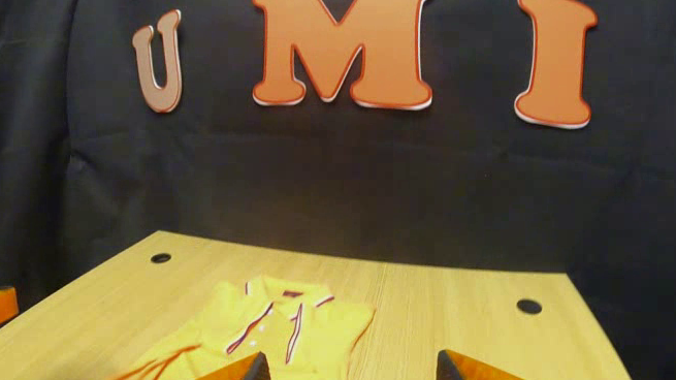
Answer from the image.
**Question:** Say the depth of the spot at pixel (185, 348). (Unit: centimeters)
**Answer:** 37.7 centimeters

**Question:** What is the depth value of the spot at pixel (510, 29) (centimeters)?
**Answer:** 47.7 centimeters

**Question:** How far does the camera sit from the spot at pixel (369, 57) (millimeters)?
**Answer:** 567 millimeters

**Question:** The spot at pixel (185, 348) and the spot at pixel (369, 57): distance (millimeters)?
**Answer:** 622 millimeters

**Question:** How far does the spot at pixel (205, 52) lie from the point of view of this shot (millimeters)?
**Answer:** 654 millimeters

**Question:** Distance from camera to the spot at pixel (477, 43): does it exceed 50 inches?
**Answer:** no

